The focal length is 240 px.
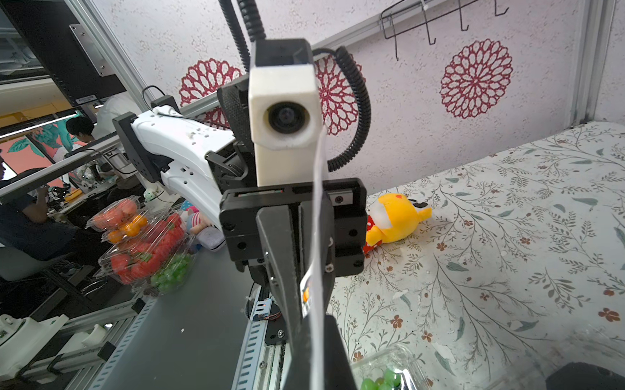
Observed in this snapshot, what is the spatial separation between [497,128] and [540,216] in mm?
321

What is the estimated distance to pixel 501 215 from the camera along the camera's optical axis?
0.452 meters

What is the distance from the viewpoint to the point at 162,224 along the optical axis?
2.273ft

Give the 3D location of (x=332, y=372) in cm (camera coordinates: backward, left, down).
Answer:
(-6.7, -0.6, 4.6)

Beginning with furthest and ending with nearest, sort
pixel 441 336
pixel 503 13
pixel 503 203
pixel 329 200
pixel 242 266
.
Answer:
pixel 503 13 > pixel 503 203 > pixel 441 336 > pixel 242 266 > pixel 329 200

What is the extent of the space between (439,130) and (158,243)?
81.5 cm

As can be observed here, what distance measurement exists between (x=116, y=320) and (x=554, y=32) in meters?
1.295

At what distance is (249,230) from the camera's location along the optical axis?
0.155 metres

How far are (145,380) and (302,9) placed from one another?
2.587ft

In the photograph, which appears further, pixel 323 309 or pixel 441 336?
pixel 441 336

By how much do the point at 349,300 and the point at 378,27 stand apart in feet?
1.753

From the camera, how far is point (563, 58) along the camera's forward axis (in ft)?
1.829

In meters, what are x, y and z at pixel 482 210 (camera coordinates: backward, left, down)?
(-0.479, -0.347, 0.030)

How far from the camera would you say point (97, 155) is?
65.6 centimetres

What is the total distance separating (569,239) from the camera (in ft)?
1.205

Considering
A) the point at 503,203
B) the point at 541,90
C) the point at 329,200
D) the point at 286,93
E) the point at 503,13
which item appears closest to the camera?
the point at 286,93

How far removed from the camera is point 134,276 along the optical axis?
2.096 ft

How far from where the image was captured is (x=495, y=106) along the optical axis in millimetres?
617

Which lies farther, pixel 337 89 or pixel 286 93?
pixel 337 89

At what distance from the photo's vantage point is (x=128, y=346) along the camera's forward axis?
583 millimetres

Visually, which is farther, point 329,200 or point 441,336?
point 441,336

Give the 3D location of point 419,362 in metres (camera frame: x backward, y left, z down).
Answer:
(-0.324, -0.146, 0.212)

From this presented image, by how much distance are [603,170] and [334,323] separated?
65.1 centimetres
